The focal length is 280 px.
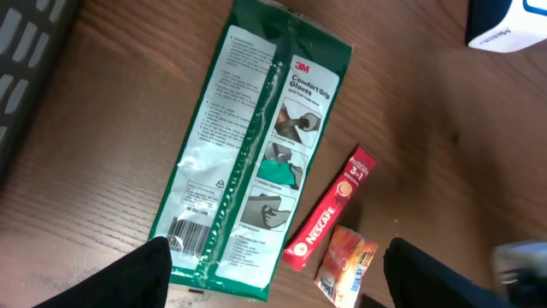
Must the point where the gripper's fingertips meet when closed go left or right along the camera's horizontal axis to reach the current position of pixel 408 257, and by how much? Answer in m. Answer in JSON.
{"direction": "right", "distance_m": 0.040}

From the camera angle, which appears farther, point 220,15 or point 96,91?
point 220,15

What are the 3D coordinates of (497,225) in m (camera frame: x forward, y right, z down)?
(0.405, 0.326, 0.105)

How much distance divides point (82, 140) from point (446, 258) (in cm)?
46.2

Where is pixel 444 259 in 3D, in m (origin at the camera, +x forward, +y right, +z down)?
(0.381, 0.233, 0.146)

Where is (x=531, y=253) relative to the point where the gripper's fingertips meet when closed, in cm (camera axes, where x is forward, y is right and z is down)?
(5.7, 14.2, 2.1)

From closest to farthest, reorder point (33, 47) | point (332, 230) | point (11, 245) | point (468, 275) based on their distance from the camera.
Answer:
point (33, 47) < point (11, 245) < point (332, 230) < point (468, 275)

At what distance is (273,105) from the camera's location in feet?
0.92

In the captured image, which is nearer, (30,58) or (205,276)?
(30,58)

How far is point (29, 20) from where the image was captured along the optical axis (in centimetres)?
17.0

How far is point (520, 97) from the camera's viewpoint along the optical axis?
0.40m

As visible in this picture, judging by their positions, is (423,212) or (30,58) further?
(423,212)

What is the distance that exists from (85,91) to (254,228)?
0.667 ft

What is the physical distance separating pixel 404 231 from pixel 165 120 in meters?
0.32

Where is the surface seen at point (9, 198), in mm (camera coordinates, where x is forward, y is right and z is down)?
(239, -231, 38)

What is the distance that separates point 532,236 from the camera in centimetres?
42.8

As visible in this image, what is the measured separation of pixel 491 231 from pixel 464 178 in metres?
0.10

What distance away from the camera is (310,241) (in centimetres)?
30.9

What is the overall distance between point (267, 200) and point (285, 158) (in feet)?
0.15

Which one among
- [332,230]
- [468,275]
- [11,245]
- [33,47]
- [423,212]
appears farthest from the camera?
[468,275]

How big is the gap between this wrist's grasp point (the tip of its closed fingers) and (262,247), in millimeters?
201

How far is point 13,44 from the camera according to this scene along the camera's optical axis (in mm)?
164

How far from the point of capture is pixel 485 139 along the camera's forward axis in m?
0.39

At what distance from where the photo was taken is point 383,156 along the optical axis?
34.2 centimetres

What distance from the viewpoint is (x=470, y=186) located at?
15.20 inches

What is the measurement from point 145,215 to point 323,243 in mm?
198

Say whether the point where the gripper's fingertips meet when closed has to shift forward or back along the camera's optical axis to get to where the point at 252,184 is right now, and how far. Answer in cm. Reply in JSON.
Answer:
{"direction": "forward", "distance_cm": 18.5}
